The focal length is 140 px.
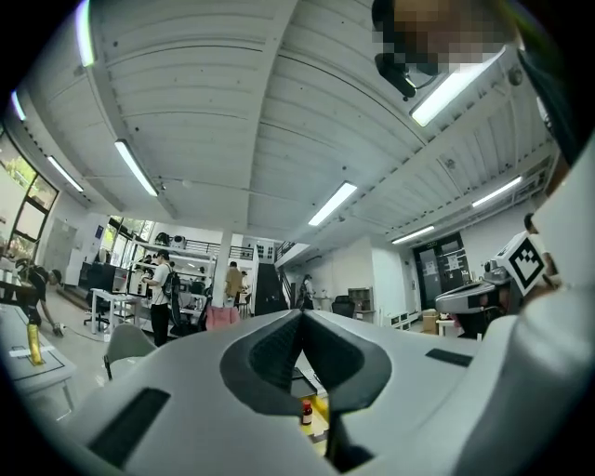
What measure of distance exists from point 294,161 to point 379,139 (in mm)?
1147

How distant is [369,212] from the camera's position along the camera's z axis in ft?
9.626

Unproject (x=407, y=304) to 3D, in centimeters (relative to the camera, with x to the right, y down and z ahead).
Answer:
(344.6, 209.5, 368.2)

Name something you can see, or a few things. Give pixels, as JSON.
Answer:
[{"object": "bottle", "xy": [306, 412]}]

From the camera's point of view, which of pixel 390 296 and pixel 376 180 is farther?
pixel 390 296

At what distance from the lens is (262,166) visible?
6.187ft

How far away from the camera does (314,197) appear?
254.2cm

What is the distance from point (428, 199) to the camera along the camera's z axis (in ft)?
7.474

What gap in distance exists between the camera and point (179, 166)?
1.687 m

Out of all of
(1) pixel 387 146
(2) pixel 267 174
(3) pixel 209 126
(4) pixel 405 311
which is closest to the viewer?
(3) pixel 209 126

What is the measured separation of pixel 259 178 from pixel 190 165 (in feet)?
3.760

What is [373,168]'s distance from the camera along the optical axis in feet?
5.995

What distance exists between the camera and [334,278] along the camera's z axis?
4.816m

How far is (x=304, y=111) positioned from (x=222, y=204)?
2401mm

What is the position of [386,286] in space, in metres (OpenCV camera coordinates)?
(2.404, 1.329, 3.518)

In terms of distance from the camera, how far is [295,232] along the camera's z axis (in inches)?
155.90

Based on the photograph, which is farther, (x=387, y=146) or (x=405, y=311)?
(x=405, y=311)

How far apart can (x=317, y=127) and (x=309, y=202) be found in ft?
4.722
